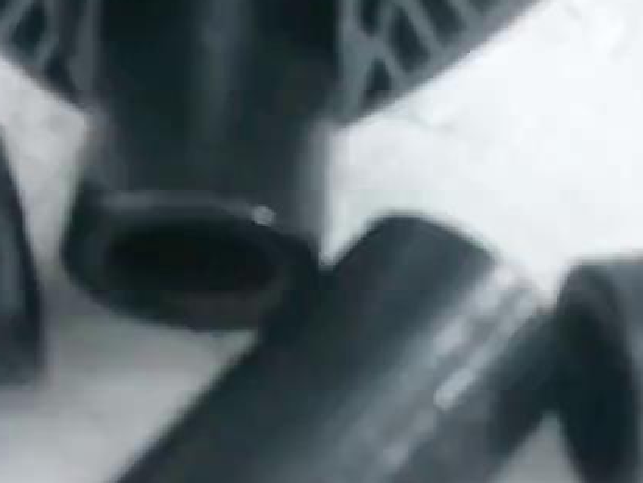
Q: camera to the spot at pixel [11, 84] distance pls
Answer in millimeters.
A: About 124 mm from the camera.
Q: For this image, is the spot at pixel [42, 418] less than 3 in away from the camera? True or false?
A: false
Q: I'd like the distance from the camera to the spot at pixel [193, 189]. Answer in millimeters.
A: It's about 104 mm away.
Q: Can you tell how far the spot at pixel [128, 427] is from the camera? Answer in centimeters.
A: Approximately 15.2 cm.
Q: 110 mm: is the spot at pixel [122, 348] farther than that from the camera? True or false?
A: true
